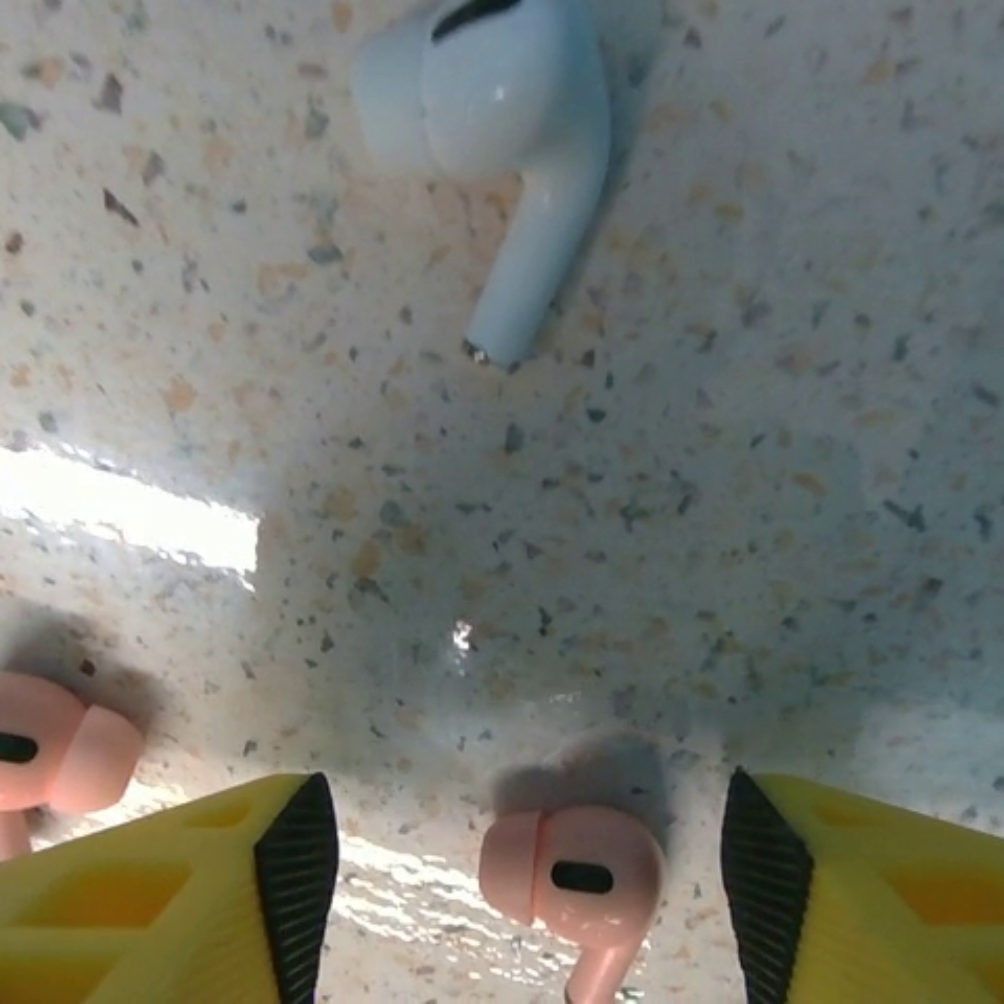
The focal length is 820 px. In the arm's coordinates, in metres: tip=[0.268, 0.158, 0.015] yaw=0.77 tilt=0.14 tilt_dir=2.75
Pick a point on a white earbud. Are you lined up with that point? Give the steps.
White earbud: at (492, 105)
Spot straight below the gripper: (528, 798)
Gap right in the picture ≈ -0.002 m
Gap up in the picture ≈ 0.071 m
Picture right, in the arm's axes = (cos(yaw), sin(yaw)) = (cos(0.77), sin(0.77)) = (0.718, 0.696)
Picture up, in the arm's axes = (-sin(yaw), cos(yaw)) = (-0.696, 0.718)
Move = gap right × picture right + gap up × picture up = -0.002 × (0.718, 0.696) + 0.071 × (-0.696, 0.718) = (-0.051, 0.050) m
New position = tip + move = (0.268, 0.158) + (-0.051, 0.050) = (0.217, 0.208) m
Distance to move = √((-0.051)² + 0.050²) = 0.071 m
Lined up (within 0.02 m)? 0.071 ≥ 0.02, so no
